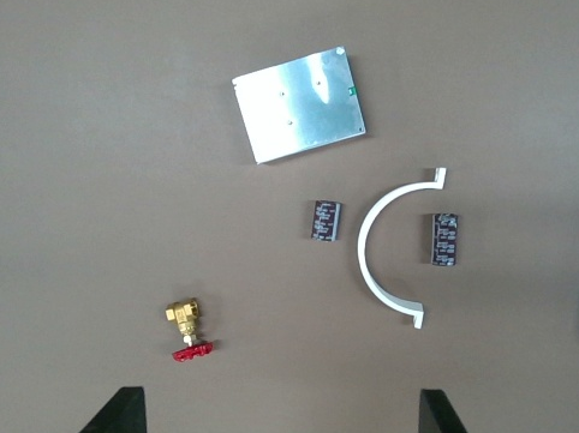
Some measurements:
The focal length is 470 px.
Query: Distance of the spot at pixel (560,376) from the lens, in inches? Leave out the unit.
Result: 23.0
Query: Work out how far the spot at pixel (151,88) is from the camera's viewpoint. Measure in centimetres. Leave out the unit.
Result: 58.2
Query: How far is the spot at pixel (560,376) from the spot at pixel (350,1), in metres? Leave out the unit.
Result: 0.543
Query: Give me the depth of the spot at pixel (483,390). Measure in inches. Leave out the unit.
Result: 23.4
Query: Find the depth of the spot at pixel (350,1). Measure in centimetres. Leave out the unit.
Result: 54.9
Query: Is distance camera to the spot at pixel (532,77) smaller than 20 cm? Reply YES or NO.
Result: NO.
